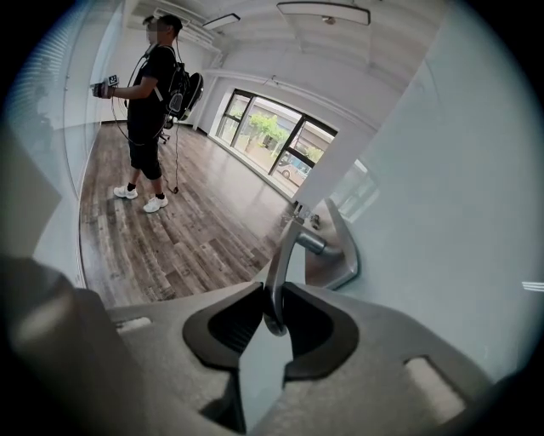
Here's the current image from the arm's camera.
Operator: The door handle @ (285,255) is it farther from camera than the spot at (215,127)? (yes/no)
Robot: No
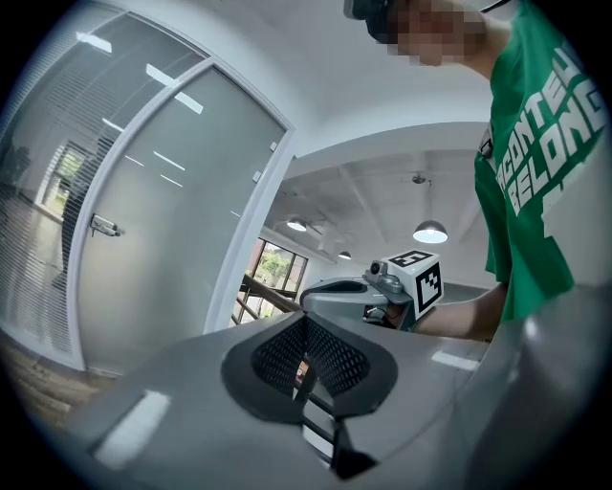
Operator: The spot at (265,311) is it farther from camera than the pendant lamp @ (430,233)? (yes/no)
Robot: Yes
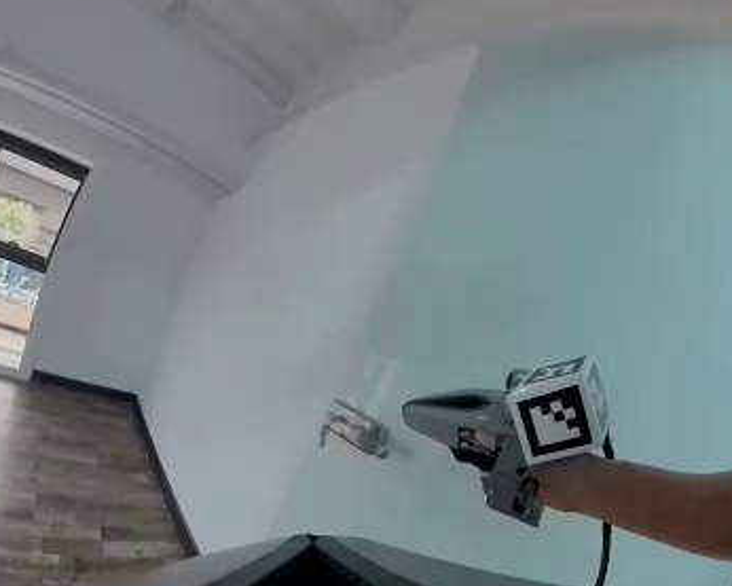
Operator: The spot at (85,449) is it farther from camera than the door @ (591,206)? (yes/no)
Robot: Yes
